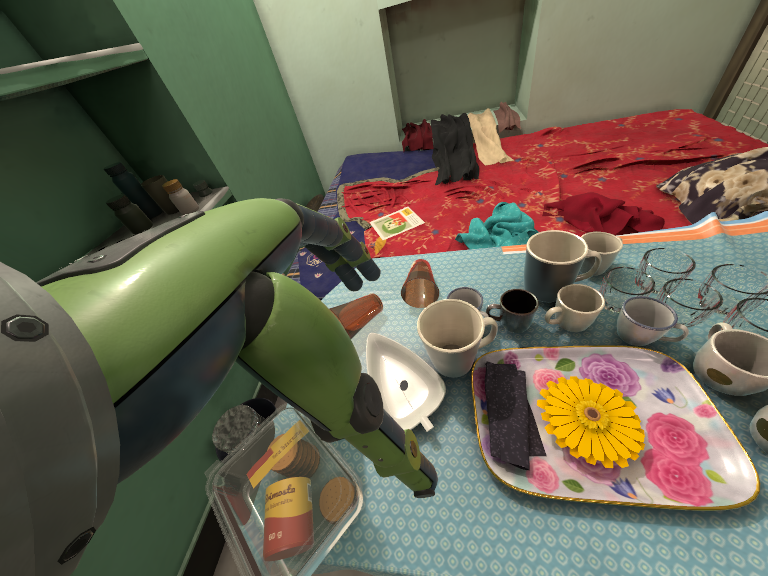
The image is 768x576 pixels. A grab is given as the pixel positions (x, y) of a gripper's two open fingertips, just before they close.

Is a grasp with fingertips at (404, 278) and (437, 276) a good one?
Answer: Yes

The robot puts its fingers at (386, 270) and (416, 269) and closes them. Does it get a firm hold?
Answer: No

